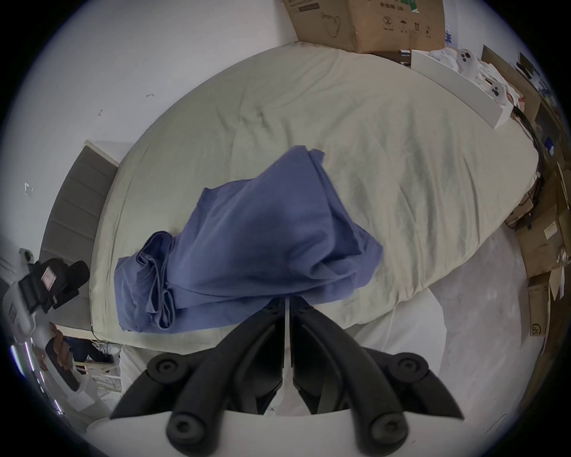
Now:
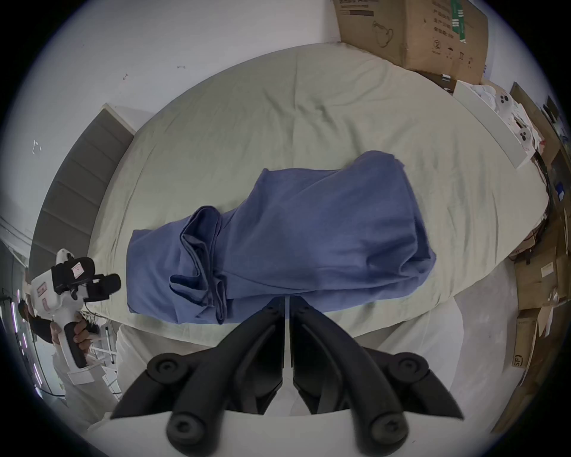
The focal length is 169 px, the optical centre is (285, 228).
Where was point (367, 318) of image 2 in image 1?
hidden
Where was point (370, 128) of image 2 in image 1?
[307, 122]
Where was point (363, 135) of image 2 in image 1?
[296, 132]
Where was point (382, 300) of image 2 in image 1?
[319, 304]
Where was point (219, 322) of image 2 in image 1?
[179, 330]
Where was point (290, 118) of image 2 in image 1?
[233, 132]
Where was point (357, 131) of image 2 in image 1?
[292, 130]
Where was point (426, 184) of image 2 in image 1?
[369, 166]
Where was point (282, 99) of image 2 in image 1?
[230, 113]
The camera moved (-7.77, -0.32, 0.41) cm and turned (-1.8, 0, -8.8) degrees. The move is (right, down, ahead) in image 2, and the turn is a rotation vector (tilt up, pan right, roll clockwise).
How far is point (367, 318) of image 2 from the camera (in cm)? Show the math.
In image 1: hidden, so can't triangulate
Estimated depth ≈ 14.2 cm
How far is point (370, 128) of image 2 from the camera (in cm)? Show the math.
In image 1: (307, 122)
Lens distortion: too large to triangulate
Estimated depth ≈ 21.9 cm
